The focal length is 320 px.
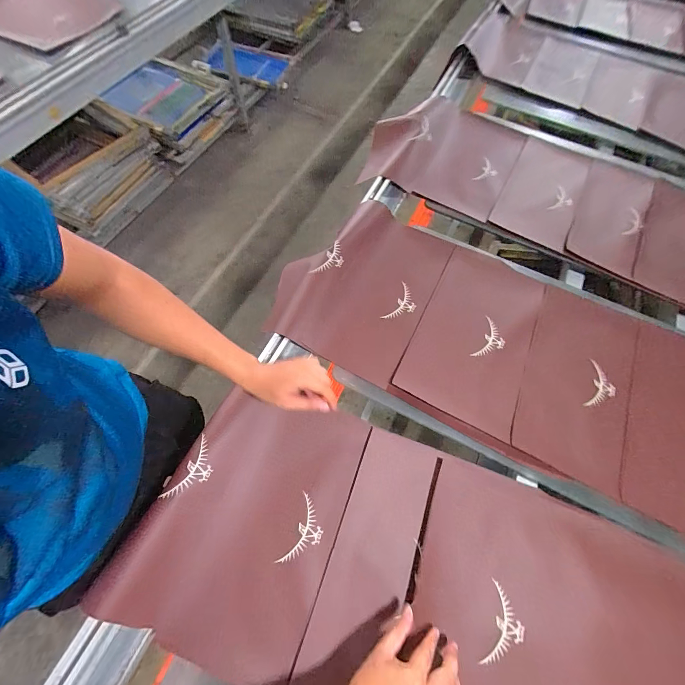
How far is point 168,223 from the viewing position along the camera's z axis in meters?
1.594

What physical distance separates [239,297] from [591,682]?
5.099 feet

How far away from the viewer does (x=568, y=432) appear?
574 mm

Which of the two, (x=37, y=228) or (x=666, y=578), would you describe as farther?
(x=666, y=578)

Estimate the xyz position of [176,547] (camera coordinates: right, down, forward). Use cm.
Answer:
(-24.4, 29.9, 46.6)

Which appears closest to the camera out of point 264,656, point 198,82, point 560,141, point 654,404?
point 264,656

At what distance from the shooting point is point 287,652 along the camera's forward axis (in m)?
0.442

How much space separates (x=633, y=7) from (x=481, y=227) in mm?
1110

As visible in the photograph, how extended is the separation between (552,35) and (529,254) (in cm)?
73.6

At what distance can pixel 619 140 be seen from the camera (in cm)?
88.9

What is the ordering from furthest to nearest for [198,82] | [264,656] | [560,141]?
1. [198,82]
2. [560,141]
3. [264,656]

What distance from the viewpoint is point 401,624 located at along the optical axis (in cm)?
42.6

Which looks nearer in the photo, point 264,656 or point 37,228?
point 37,228

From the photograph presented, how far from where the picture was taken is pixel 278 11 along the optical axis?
163.5 centimetres

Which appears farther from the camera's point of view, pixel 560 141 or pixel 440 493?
pixel 560 141

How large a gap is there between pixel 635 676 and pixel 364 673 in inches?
15.78

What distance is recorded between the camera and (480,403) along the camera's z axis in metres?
0.594

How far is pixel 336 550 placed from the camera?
0.500 metres

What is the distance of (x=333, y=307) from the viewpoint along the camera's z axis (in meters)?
0.666

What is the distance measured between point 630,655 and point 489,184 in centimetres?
93.7

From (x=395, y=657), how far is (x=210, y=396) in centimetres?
113.2

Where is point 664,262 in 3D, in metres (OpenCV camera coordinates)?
(0.736, -0.183, 0.729)

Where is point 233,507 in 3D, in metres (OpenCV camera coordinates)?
(-0.172, 0.261, 0.505)
